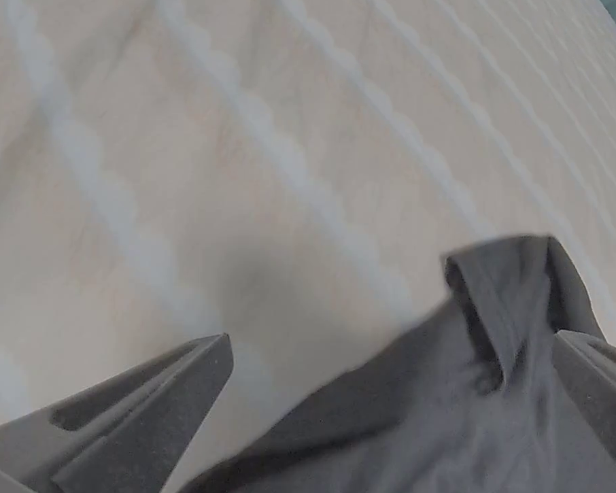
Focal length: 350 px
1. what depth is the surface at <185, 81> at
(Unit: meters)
around 0.157 meters
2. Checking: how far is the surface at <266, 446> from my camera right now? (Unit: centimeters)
around 13.1 centimeters
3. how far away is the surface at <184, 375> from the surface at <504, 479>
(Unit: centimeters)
around 19.0 centimeters
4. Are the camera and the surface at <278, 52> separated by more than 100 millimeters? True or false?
true
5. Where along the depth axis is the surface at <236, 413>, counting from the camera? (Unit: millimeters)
around 139 millimeters
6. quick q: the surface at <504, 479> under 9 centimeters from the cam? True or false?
false
